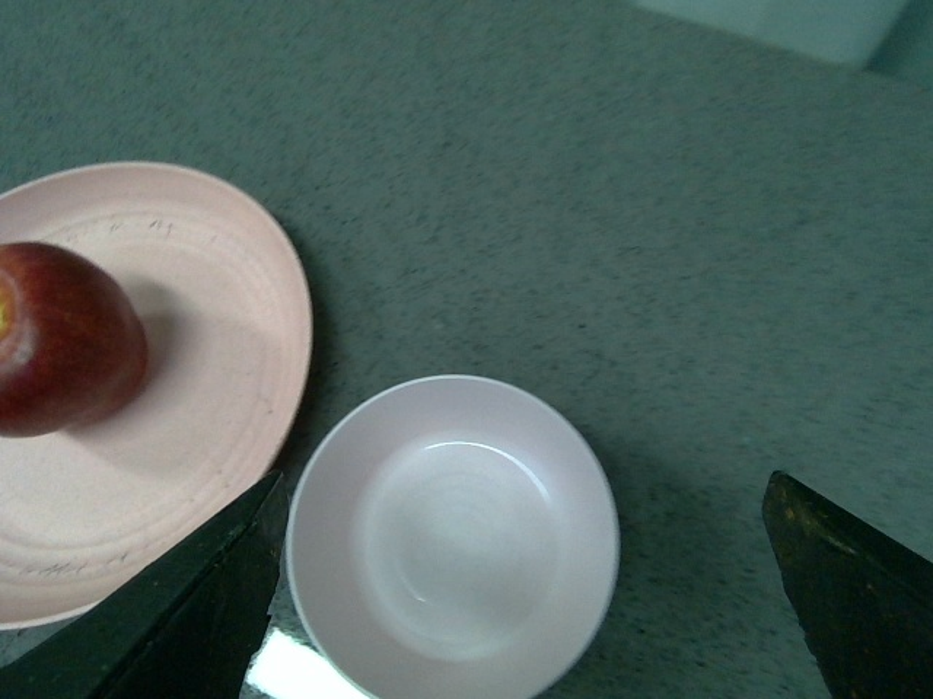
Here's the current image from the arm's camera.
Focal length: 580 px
(1) Using a camera-centered coordinate system with x forward, y right, z down, where is the apple, in centimeters?
Solution: (23.2, -15.9, -0.8)
